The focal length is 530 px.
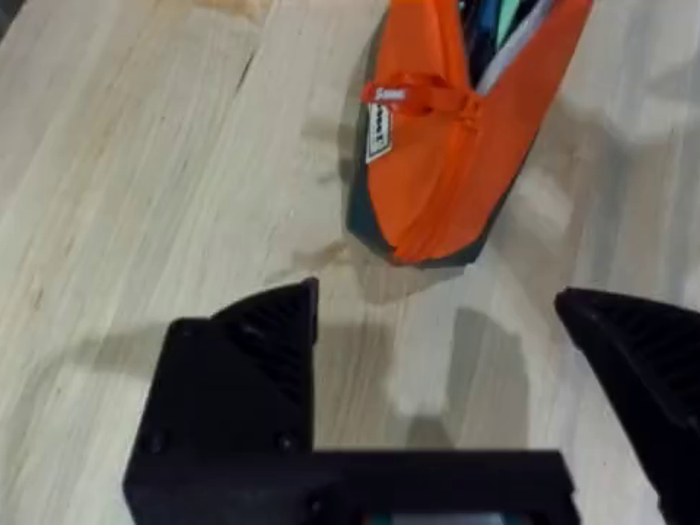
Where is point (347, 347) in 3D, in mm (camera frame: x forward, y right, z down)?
(292, -1, 47)

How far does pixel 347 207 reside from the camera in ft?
1.023

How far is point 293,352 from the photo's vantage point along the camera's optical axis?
158 millimetres

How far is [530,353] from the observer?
12.23 inches

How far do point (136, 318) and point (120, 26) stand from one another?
0.178 metres

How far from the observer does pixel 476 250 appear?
302mm

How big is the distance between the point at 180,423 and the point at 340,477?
0.150 feet

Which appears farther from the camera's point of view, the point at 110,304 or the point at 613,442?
the point at 613,442

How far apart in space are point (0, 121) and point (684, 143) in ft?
1.391

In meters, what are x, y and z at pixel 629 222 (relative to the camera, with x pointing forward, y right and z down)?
(0.343, 0.174, -0.025)

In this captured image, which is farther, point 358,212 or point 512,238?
point 512,238

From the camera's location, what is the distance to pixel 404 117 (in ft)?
0.863

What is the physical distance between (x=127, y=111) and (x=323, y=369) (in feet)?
0.612

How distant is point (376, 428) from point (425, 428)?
0.087 ft

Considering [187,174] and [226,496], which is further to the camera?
[187,174]

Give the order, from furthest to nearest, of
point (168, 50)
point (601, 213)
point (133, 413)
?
1. point (601, 213)
2. point (168, 50)
3. point (133, 413)

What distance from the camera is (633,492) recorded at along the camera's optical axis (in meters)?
0.302

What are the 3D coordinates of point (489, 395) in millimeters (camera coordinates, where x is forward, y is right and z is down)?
(300, 77, 74)

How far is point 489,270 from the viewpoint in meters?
0.319

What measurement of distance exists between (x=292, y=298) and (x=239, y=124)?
0.171 metres

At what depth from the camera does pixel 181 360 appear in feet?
0.472

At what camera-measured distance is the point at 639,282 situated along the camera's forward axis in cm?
33.4

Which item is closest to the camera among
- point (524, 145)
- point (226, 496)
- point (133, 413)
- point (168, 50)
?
point (226, 496)
